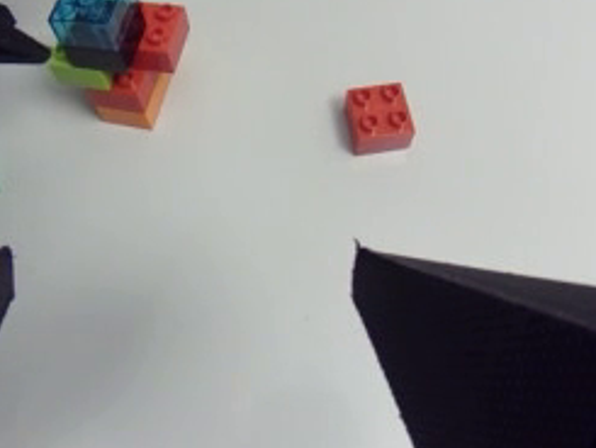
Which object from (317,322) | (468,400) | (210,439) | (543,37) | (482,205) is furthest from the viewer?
(543,37)

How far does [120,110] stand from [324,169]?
0.12 m

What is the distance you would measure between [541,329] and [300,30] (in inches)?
11.70

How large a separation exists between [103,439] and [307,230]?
0.15 metres

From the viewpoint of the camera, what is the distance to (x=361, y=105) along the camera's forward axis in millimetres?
289

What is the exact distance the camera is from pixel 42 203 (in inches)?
11.37

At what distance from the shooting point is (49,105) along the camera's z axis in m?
0.31

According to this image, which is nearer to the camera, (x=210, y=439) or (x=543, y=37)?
(x=210, y=439)

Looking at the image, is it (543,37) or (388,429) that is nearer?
(388,429)

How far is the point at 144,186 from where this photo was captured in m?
0.29

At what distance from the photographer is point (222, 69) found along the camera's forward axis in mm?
319

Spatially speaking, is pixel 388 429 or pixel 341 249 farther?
pixel 341 249

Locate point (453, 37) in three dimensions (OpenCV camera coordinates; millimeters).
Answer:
(102, -113, 329)

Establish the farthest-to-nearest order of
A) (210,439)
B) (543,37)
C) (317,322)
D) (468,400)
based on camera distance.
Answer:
(543,37)
(317,322)
(210,439)
(468,400)

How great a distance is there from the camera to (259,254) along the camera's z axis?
28.3 cm

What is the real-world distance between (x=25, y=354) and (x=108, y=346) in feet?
0.15

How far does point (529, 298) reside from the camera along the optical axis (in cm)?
7.1

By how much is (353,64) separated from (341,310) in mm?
145

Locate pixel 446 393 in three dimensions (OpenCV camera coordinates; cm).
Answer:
(2.5, 2.8, 8.5)

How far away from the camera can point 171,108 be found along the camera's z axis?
0.31 meters

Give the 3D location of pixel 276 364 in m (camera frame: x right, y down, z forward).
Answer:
(-0.009, 0.068, 0.265)

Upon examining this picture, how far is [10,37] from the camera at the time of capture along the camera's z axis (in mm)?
198

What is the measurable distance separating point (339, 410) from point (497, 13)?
263 millimetres
